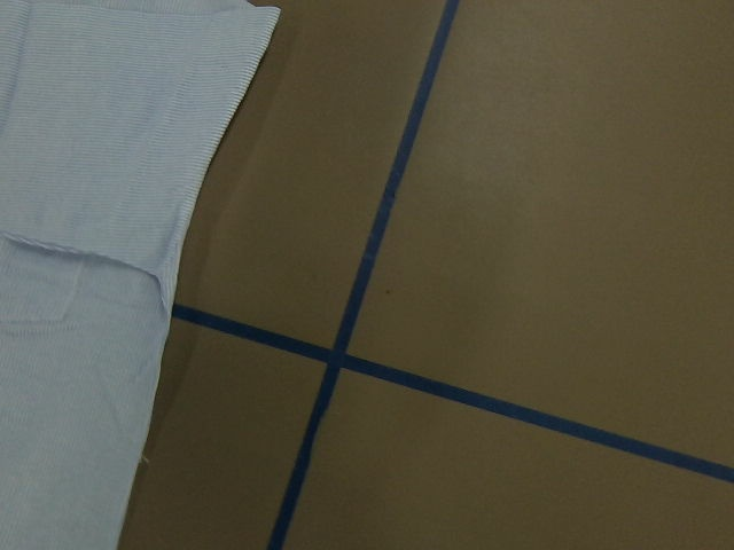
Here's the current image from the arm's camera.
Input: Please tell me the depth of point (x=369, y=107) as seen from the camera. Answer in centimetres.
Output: 41.0 centimetres
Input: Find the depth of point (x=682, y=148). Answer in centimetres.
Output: 41.0 centimetres
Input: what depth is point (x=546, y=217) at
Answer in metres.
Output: 0.399 metres
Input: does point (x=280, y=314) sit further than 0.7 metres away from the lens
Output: Nope
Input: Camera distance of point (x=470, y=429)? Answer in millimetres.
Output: 374 millimetres
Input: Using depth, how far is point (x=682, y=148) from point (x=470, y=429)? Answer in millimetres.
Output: 271 millimetres
